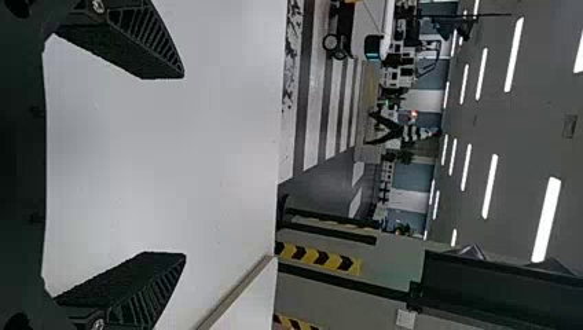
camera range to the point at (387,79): 8.57m.
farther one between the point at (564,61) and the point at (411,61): The point at (411,61).
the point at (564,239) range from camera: 3.03m.
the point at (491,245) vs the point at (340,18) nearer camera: The point at (340,18).
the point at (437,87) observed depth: 10.57m.
